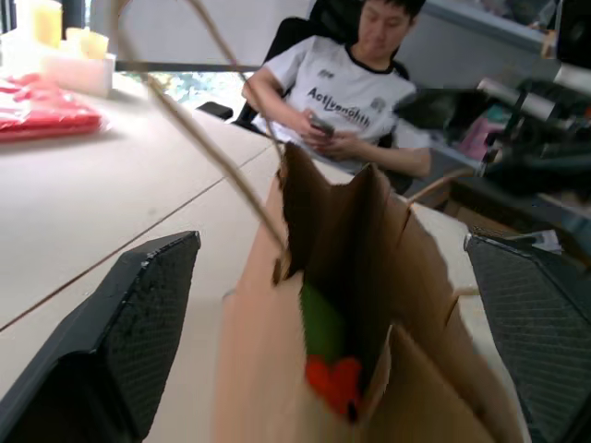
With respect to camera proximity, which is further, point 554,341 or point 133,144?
point 133,144

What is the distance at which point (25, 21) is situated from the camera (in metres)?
0.53

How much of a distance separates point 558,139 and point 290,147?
0.15m

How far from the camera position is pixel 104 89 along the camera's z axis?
599 millimetres

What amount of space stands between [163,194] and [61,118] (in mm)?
168

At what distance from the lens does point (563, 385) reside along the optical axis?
0.07 meters

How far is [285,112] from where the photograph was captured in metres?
1.06

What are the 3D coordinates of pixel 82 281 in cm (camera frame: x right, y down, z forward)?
(-16.2, 4.6, 27.3)

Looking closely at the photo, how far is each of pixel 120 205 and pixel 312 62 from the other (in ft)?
3.05

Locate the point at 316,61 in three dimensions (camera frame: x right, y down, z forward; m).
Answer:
(0.065, -0.503, 1.129)

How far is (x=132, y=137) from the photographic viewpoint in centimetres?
51.1

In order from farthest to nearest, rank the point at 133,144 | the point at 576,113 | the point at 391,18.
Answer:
the point at 391,18 → the point at 133,144 → the point at 576,113

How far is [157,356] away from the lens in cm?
7.3

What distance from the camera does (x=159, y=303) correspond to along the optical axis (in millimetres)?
75

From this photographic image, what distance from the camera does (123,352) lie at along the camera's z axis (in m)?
0.06

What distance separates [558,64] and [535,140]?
63 mm

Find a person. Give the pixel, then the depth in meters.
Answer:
(355, 93), 1.135 meters

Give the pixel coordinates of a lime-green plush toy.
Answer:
(319,323)

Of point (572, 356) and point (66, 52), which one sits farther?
point (66, 52)
